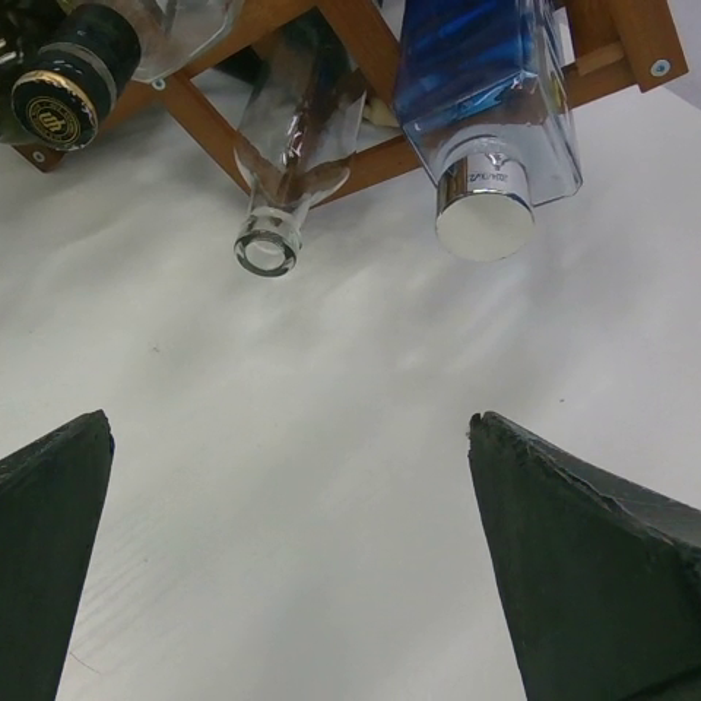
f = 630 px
Compared with the labelled bottle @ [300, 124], is the rack @ [627, 43] on the right or the left in the picture? Right
Would the gripper's fingertips pass the rack @ [627, 43] on a forward move of 30 centimeters? Reply YES or NO. YES
